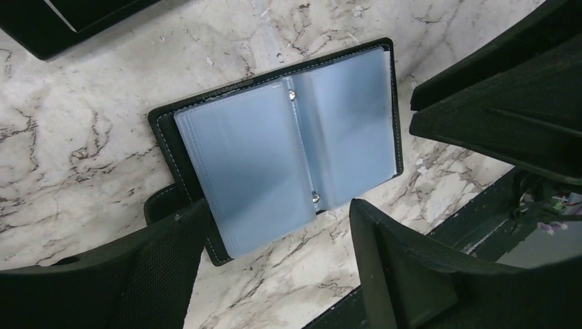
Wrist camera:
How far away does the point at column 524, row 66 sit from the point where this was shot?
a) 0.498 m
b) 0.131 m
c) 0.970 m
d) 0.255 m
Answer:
b
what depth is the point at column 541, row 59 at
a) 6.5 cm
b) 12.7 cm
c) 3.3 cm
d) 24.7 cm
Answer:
b
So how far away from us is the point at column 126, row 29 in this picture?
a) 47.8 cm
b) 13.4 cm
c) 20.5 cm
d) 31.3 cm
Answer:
b
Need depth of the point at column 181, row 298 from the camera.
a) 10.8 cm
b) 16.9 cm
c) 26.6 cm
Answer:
a
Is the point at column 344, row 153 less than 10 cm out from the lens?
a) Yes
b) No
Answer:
b
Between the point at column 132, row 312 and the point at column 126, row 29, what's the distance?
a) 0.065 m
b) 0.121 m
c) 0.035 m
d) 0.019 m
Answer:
b
